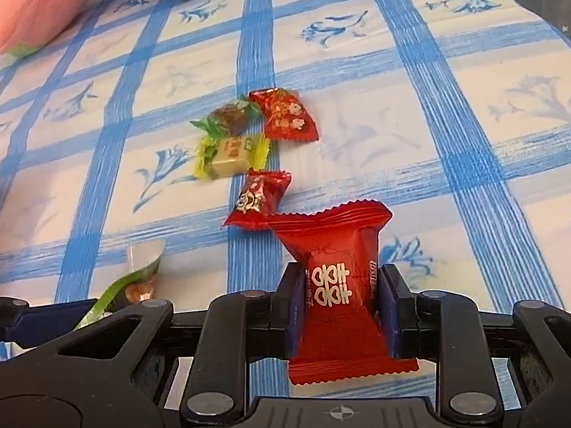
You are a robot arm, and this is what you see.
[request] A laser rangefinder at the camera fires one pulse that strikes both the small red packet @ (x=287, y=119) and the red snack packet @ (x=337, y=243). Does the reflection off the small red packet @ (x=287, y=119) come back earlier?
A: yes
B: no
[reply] B
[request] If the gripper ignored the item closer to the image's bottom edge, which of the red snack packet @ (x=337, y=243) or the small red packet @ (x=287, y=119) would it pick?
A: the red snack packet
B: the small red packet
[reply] B
